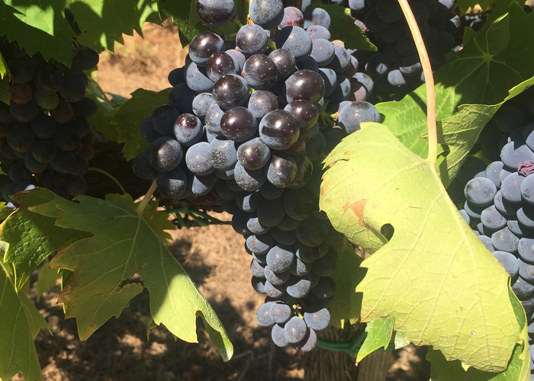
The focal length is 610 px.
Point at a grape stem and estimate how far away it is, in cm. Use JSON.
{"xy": [110, 177], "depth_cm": 37.9}
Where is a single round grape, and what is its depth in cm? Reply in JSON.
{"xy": [278, 129], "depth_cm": 24.3}
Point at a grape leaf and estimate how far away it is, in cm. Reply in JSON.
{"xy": [418, 251], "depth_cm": 24.7}
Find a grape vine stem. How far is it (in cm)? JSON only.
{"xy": [146, 198], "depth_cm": 31.5}
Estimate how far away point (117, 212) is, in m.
0.297
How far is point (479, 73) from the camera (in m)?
0.310
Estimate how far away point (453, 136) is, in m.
0.268
